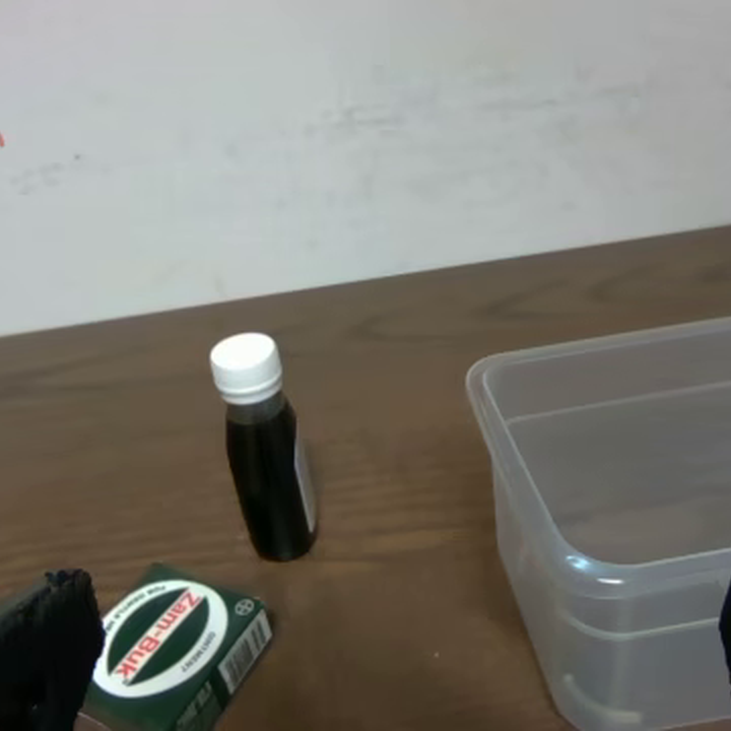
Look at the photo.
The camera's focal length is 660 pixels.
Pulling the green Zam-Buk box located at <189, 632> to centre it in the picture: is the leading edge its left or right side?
right
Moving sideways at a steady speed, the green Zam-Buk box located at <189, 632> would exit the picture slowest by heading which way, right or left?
right
